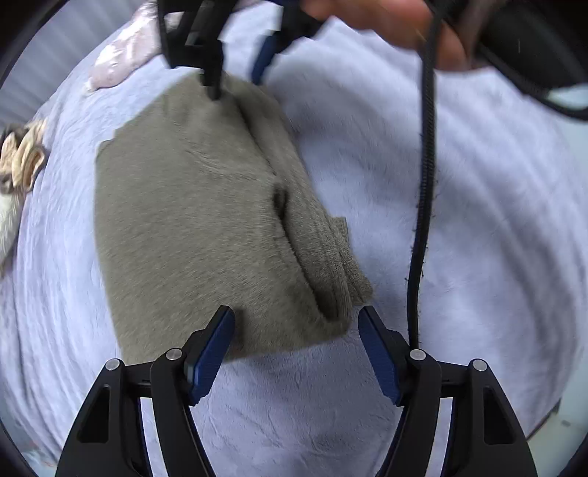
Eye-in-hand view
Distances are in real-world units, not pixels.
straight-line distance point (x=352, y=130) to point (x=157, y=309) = 19.3 cm
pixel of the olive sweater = (x=198, y=228)
